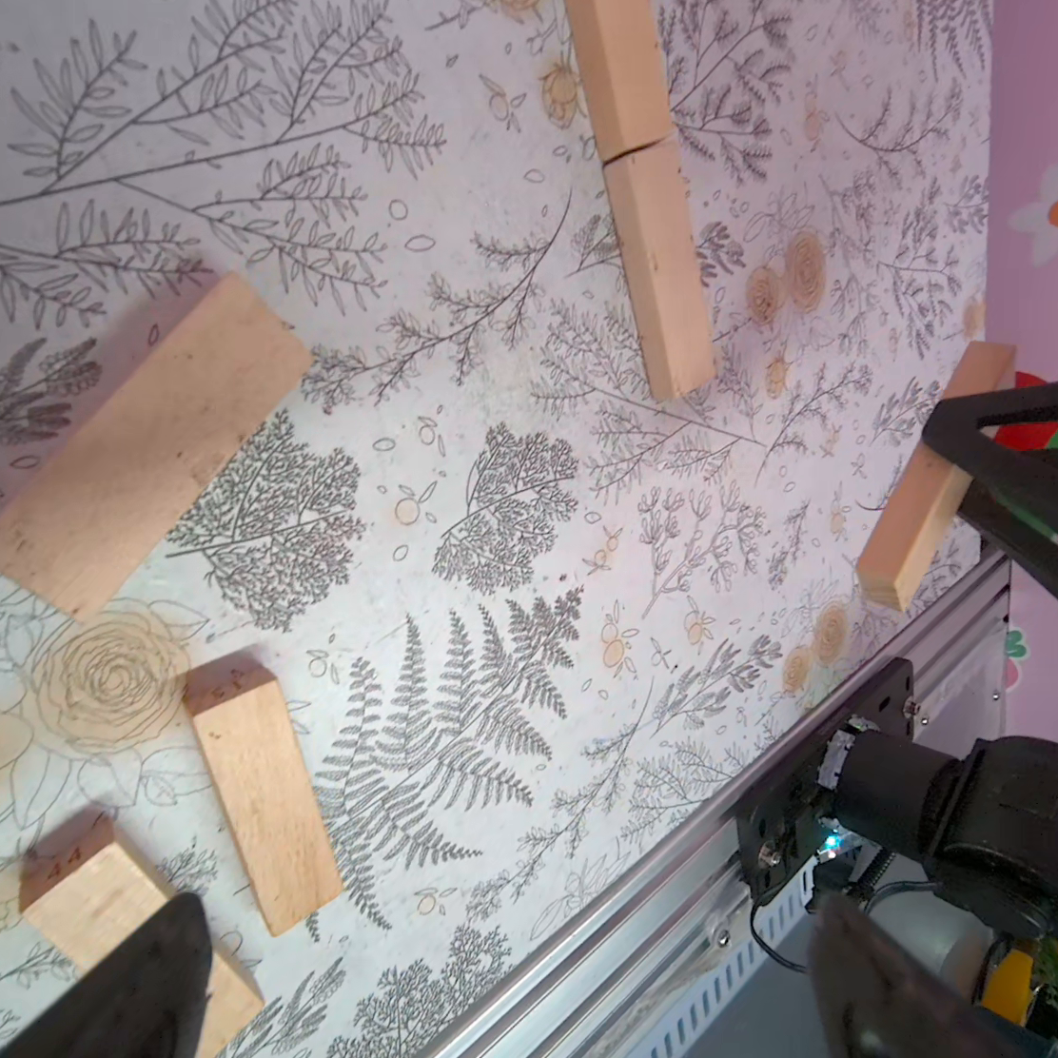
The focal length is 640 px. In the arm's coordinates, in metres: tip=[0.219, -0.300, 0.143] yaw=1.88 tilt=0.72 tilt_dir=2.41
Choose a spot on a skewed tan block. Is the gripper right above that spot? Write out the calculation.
Skewed tan block: at (79, 528)
Going straight down, the gripper lands at: (276, 697)
Offset right in the image: about -0.044 m
Offset up in the image: about 0.050 m
Image right, in the arm's axes = (cos(yaw), sin(yaw)) = (cos(1.88), sin(1.88)) = (-0.304, 0.953)
Image up, in the arm's axes = (-sin(yaw), cos(yaw)) = (-0.953, -0.304)
Move = offset right * image right + offset up * image up = -0.044 * (-0.304, 0.953) + 0.050 * (-0.953, -0.304) = (-0.034, -0.057) m
Goal = tip + move = (0.219, -0.300) + (-0.034, -0.057) = (0.185, -0.357) m
Length of the move = sqrt((-0.034)^2 + (-0.057)^2) = 0.066 m
Lined up (within 0.02 m)? 0.066 >= 0.02, so no
